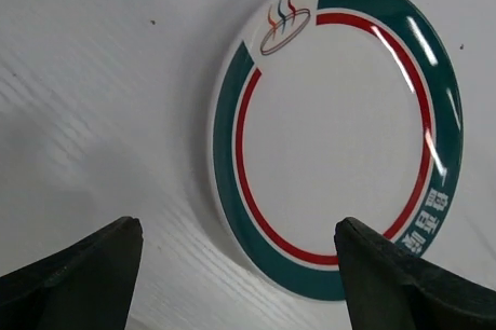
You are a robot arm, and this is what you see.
Q: Does dragging the white teal-rimmed plate located at (336, 120) rightward take it away from the middle of the image?
A: Yes
Q: To centre the white teal-rimmed plate located at (336, 120) in the next shot, should the wrist yaw right or left?
A: Right
